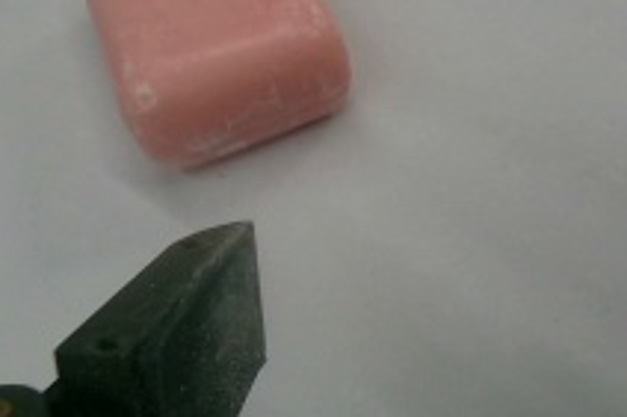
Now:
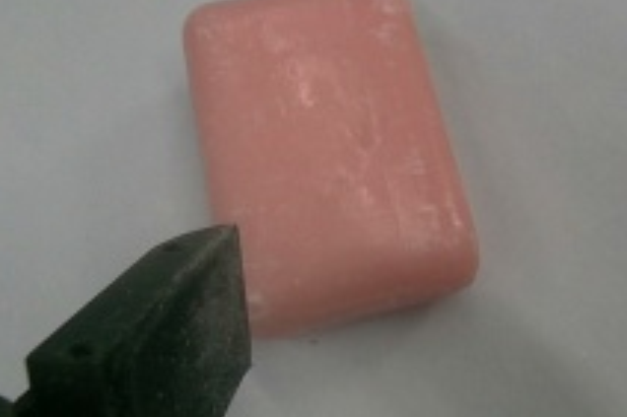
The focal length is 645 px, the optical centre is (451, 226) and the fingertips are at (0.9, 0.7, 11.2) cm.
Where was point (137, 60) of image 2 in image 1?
[42, 8]
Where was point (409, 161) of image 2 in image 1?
out of view
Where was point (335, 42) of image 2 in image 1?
out of view
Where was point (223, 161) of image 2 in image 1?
[108, 7]
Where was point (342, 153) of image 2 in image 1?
out of view
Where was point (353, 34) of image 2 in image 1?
out of view
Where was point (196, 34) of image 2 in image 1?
out of view
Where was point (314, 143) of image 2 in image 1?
out of view
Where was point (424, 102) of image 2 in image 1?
out of view
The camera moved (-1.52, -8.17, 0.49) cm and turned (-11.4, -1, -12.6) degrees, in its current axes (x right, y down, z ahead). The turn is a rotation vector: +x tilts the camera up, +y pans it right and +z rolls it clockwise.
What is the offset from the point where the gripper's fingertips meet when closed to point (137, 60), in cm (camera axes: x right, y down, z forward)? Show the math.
Match in image 1: (42, 8)
Lens distortion: small
Corrected for the turn = (42, 8) rotated by (11.4, 1, 12.6) degrees = (92, -239)
Parallax in y = -239 - 60 = -299 px
Pixels from centre = -239 - 226 = -465 px
Depth = (focal length * move down - pixels from centre * move ahead) / parallax = (645 * (-8.17) - (-465) * 0.49) / (-299) = (-5269.65 - (-227.85)) / (-299) = -5041.8 / (-299) = 16.9 cm
Right of the camera = (x - centre x) * depth / focal length = (137 - 451) * 16.9 / 645 = -8.2 cm
Down from the camera = (y - centre y) * depth / focal length = (60 - 226) * 16.9 / 645 = -4.3 cm
From the fingertips = (right, down, depth) - fingertips = (-8.2, -4.3, 16.9) - (0.9, 0.7, 11.2) = (-9.1, -5.0, 5.7) cm
Would the fingertips close on that exact spot? no
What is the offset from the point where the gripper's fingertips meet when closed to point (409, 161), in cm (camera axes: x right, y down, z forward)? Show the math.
Match in image 1: out of view, so can't triangulate
Depth by eye ≈ 13.2 cm
Right of the camera = (x - centre x) * depth / focal length = (409 - 451) * 13.2 / 645 = -0.9 cm
Down from the camera = (y - centre y) * depth / focal length = (161 - 226) * 13.2 / 645 = -1.3 cm
From the fingertips = (right, down, depth) - fingertips = (-0.9, -1.3, 13.2) - (0.9, 0.7, 11.2) = (-1.8, -2.0, 2.0) cm
Would the fingertips close on that exact spot? no
